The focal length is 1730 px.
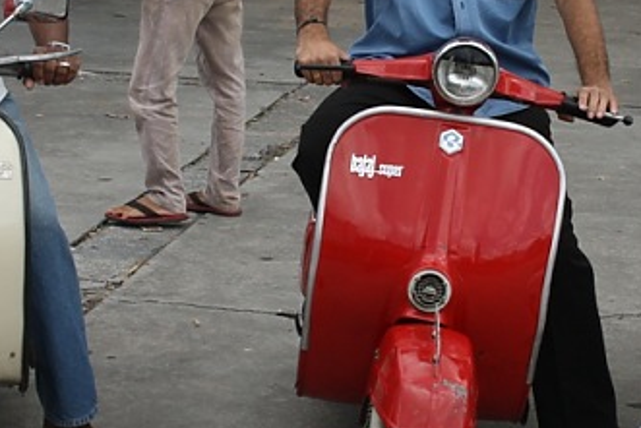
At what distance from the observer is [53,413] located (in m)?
4.08

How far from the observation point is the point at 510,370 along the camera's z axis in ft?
12.4

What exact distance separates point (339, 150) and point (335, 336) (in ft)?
1.36

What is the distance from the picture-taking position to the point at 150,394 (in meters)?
4.70

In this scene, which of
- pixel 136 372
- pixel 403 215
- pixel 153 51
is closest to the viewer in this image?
pixel 403 215

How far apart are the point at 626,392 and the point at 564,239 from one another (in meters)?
1.00

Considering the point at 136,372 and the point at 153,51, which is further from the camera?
the point at 153,51

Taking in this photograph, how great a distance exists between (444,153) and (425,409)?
0.59m

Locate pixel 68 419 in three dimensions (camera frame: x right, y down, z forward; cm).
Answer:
(-58, 47, 405)

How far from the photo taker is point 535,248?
145 inches

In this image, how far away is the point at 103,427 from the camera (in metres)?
4.47

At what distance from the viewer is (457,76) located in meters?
3.58

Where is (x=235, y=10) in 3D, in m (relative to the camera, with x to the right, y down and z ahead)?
(-0.32, -0.76, 6.45)

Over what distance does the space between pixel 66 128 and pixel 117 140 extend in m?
0.35

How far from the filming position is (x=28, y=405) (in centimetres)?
459

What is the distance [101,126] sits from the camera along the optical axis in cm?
809

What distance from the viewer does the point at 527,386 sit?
3.83 m

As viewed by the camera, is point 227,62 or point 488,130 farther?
point 227,62

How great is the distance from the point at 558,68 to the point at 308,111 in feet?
7.77

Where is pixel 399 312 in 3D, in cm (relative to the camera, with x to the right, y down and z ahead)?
(17, 21, 369)

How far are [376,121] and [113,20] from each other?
324 inches

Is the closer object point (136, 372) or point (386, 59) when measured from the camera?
point (386, 59)

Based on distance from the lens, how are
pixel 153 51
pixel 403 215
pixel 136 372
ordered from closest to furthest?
pixel 403 215, pixel 136 372, pixel 153 51
